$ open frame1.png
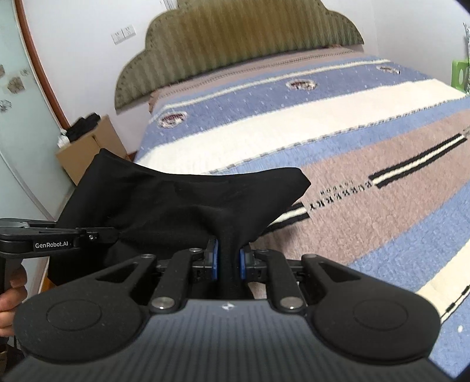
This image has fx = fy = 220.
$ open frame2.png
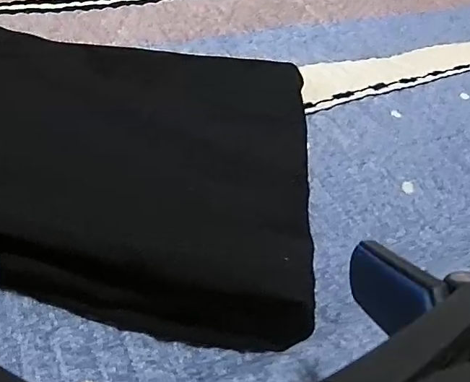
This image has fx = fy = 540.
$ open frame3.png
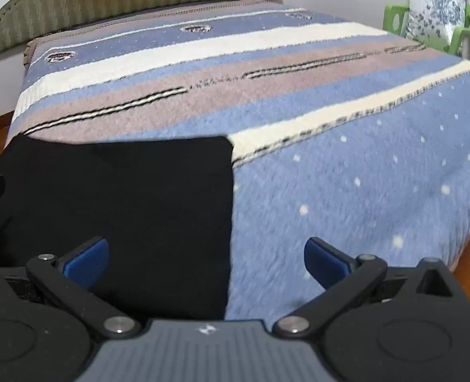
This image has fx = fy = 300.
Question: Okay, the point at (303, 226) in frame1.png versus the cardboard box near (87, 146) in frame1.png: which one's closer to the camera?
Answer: the point at (303, 226) in frame1.png

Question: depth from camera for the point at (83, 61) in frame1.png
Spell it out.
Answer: one hundred nineteen centimetres

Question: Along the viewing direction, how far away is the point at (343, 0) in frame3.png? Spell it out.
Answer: one hundred eighty-two centimetres

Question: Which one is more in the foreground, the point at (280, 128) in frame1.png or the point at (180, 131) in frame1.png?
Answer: the point at (280, 128) in frame1.png

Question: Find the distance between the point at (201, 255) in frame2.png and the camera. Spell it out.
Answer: twenty-four centimetres

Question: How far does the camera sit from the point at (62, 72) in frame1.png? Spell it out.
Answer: one hundred eighteen centimetres

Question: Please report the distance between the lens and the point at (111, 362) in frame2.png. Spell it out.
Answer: twenty-two centimetres

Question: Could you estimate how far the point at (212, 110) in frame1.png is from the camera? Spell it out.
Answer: seventy-nine centimetres

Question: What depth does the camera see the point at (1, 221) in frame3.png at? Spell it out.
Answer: twenty-one centimetres

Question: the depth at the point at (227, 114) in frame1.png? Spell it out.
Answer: seventy-two centimetres

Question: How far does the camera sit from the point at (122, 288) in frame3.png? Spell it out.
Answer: eighteen centimetres

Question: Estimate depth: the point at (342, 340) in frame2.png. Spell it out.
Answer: twenty-three centimetres

